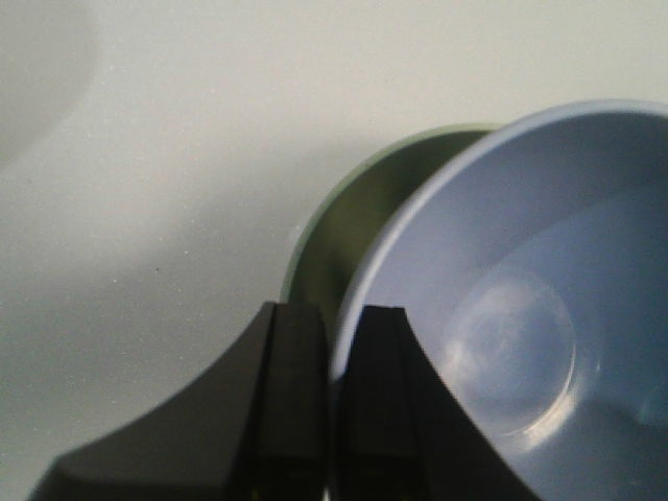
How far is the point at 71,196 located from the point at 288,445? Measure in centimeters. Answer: 16.6
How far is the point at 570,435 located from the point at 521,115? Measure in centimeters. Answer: 13.1
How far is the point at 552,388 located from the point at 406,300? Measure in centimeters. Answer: 6.3
